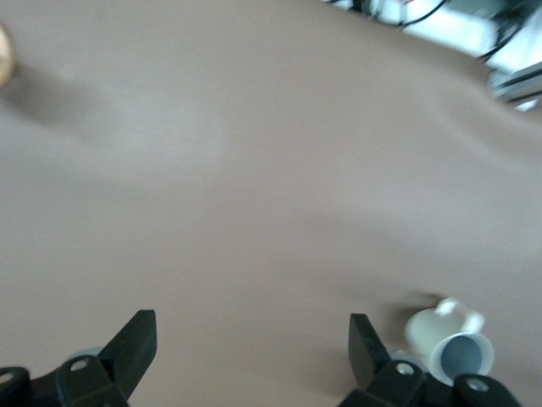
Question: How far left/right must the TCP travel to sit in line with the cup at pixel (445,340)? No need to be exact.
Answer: 10 in to the right

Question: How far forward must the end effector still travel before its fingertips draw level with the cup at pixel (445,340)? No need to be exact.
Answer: 12 in

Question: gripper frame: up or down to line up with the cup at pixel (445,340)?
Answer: down

